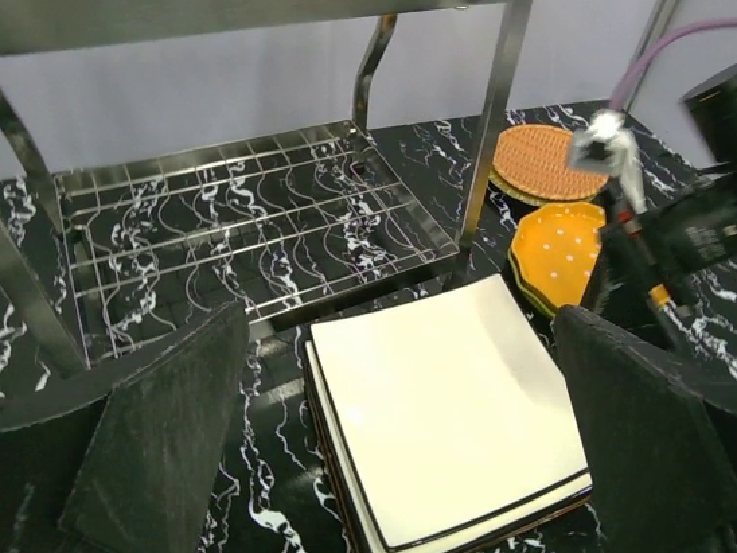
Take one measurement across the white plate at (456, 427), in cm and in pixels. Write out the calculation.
Physical size ≈ 21.0 cm
Opposite edges: (418, 300), (479, 519)
Apparent size = sqrt((479 - 418)^2 + (519 - 300)^2) = 227 px
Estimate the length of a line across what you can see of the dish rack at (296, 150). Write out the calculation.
Physical size ≈ 46.9 cm
Opposite edges: (14, 150), (492, 150)
Apparent size = 492 - 14 = 478 px
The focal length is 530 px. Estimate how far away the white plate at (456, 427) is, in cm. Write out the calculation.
Depth = focal length * physical size / apparent size = 530 * 21.0 / 227 = 49.0 cm
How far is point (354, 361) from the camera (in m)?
0.483
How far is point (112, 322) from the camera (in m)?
0.543
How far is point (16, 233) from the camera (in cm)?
61.2
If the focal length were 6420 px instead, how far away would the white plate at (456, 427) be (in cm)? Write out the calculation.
Depth = focal length * physical size / apparent size = 6420 * 21.0 / 227 = 593.9 cm
